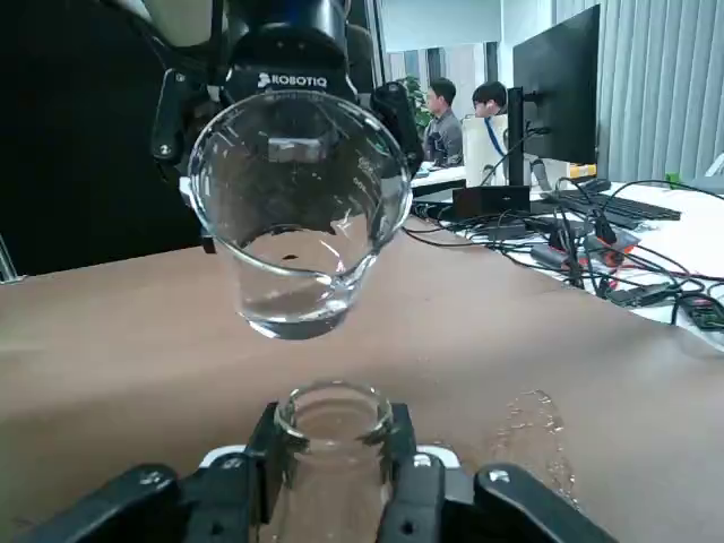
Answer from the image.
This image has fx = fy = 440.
[INFO] farther from viewpoint the spot at pixel (368, 433) vs the spot at pixel (413, 208): The spot at pixel (413, 208).
[INFO] depth of the spot at pixel (557, 29): 1.03 m.
[INFO] point-to-point distance the spot at pixel (413, 208)–the spot at pixel (223, 487): 1.29 m.
[INFO] the spot at pixel (669, 209) camera distance: 0.98 m.
[INFO] the spot at pixel (42, 268) depth: 1.23 m.
